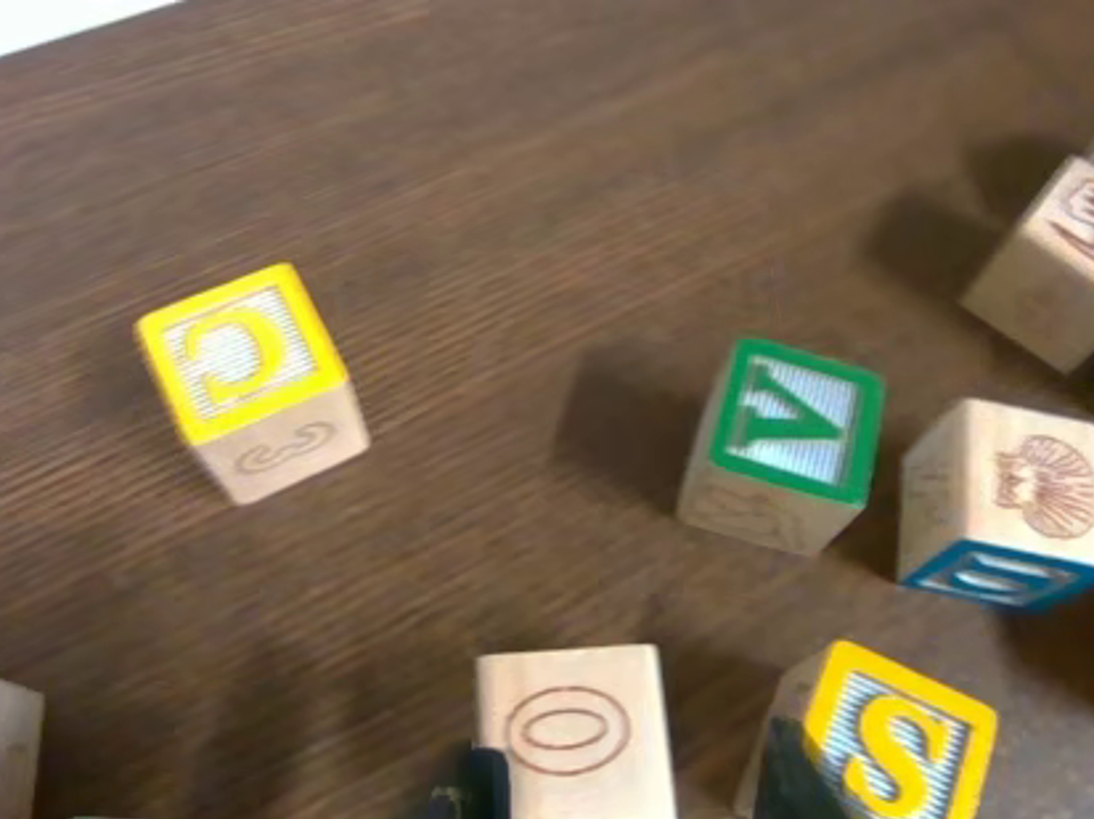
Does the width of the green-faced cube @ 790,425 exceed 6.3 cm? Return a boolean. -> false
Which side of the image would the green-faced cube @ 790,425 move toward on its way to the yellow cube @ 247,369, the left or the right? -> left
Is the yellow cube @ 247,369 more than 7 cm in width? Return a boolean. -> false
